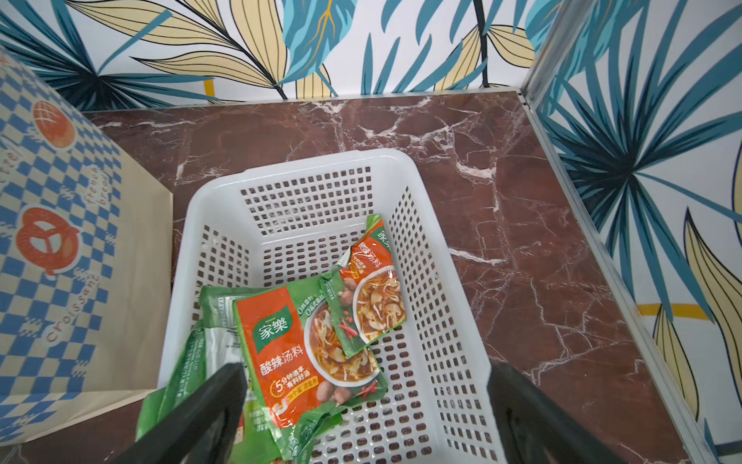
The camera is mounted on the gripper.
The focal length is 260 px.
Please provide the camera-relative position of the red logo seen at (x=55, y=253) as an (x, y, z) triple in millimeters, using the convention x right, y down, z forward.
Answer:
[-262, 20, 220]
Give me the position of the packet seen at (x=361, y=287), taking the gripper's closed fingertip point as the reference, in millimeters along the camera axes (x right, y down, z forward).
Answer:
[-4, 19, 234]
